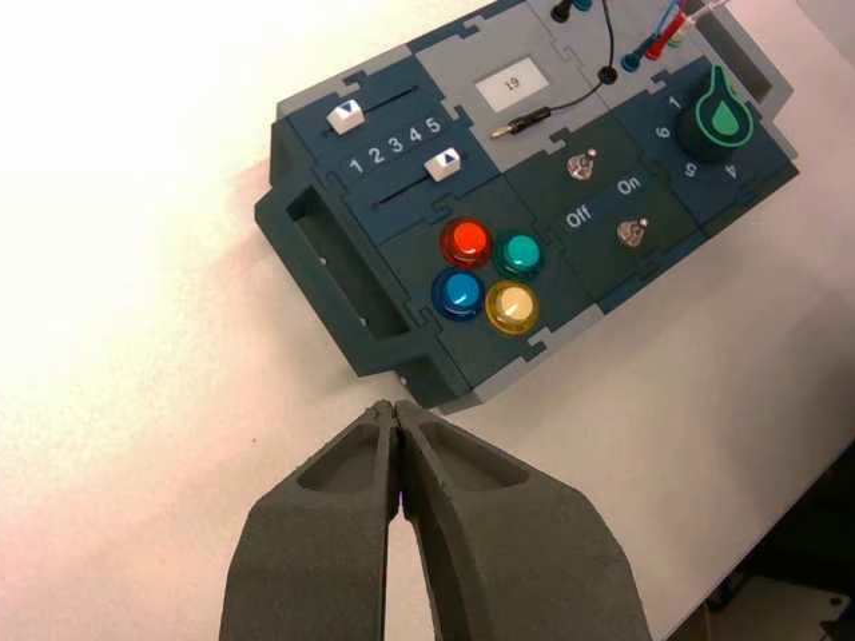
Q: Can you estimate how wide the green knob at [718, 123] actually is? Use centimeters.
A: 4.7
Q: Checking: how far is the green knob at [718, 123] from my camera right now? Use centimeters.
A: 37.9
